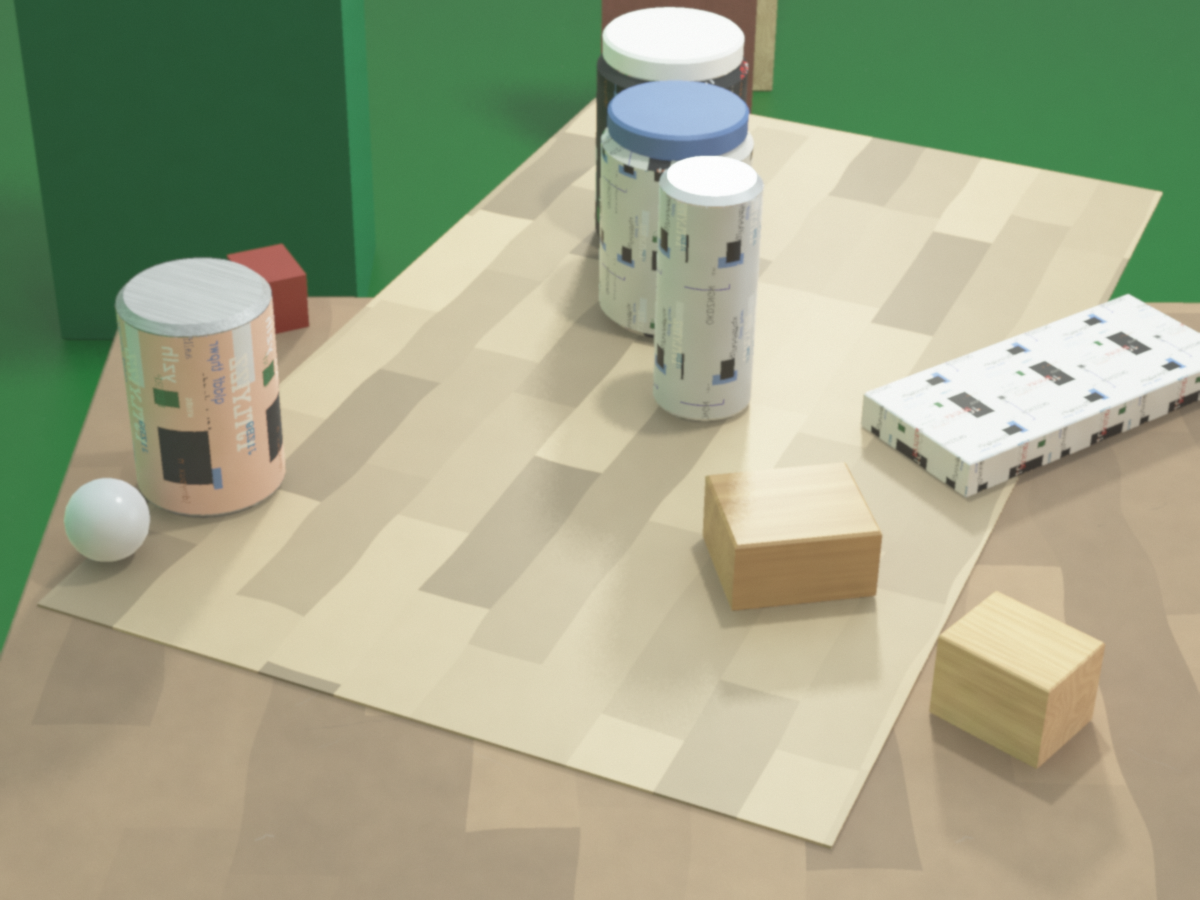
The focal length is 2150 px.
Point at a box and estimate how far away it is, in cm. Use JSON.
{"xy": [1039, 394], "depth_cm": 113.5}
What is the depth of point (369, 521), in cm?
106.6
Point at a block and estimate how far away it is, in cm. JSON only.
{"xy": [1016, 678], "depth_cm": 90.6}
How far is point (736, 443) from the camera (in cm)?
113.1
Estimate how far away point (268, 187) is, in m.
2.714
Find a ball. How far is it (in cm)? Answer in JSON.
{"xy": [106, 520], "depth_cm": 101.0}
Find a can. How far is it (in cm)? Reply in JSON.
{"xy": [706, 288], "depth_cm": 109.9}
